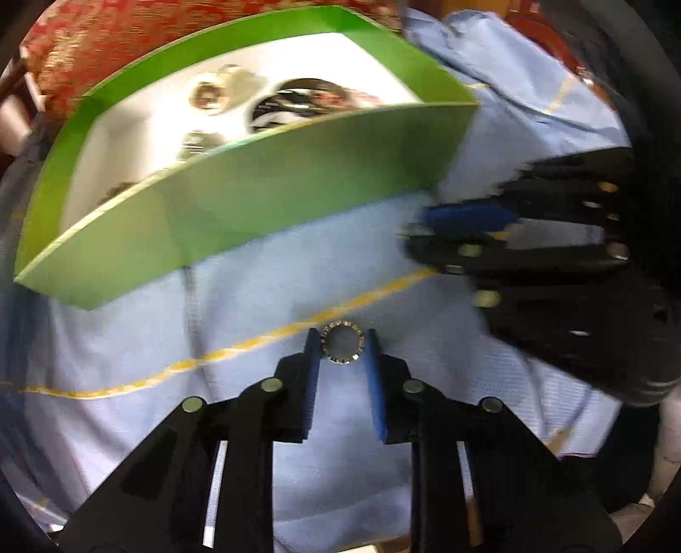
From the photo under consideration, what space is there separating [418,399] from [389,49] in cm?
21.3

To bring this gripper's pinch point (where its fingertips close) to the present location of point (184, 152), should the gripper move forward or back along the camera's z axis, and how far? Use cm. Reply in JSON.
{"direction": "forward", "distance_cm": 2.5}

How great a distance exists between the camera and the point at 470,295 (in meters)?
0.14

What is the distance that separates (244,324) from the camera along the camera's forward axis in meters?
0.13

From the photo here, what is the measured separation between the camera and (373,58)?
0.16 metres

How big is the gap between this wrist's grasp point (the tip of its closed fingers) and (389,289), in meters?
0.04

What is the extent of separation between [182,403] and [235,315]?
0.219 ft

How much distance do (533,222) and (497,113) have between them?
13.6cm

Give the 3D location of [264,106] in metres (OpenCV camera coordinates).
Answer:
(-0.056, -0.123, 0.162)

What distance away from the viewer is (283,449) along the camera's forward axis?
0.10 meters

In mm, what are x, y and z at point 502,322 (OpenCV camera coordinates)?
(50, 16, 68)

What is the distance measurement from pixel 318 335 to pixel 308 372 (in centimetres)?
3.1

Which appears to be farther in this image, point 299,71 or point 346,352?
point 299,71

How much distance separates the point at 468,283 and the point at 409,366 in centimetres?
6.0

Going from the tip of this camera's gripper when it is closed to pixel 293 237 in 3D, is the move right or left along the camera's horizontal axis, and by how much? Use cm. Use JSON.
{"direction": "left", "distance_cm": 2.6}

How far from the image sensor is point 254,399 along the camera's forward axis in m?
0.07

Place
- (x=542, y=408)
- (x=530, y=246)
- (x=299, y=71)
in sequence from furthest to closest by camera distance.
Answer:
(x=299, y=71), (x=530, y=246), (x=542, y=408)

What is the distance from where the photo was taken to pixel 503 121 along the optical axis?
0.634ft

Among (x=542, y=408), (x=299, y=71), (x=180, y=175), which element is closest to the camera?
(x=180, y=175)

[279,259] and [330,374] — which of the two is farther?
[279,259]

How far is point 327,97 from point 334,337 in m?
0.18

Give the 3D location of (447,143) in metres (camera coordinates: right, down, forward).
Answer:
(0.058, -0.068, 0.121)

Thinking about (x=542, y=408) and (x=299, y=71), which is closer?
(x=542, y=408)

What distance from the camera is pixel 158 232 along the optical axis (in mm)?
98

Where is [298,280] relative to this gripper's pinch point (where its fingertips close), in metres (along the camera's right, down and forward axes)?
(-0.022, -0.030, 0.007)

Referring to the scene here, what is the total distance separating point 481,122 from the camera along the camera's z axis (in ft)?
0.62

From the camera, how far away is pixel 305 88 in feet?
0.59
